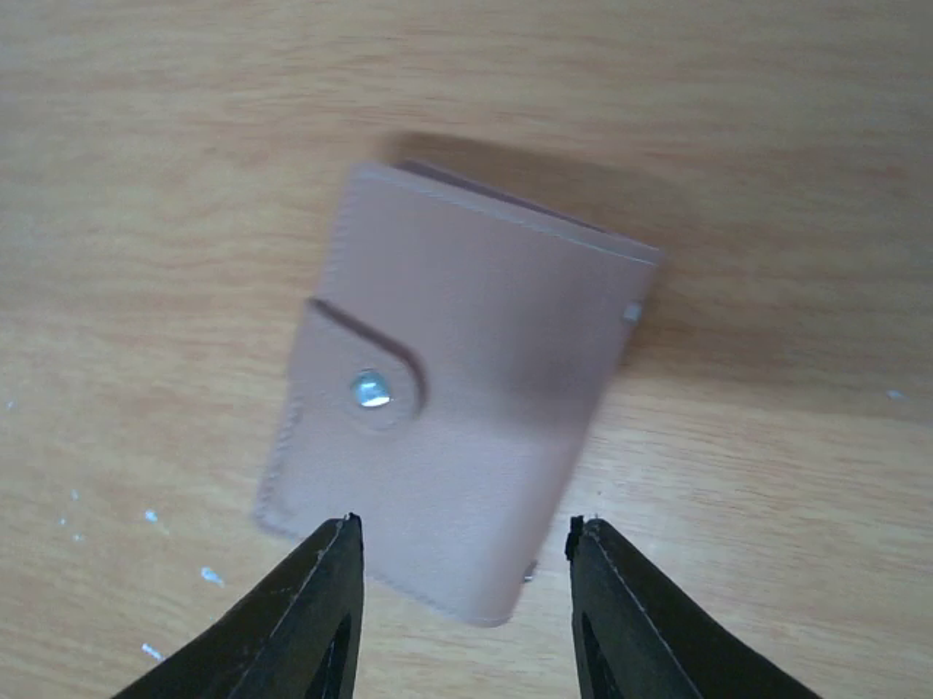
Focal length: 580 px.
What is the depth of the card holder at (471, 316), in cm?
14.5
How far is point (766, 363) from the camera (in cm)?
13.7
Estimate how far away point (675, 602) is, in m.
0.063
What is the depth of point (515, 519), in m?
0.140
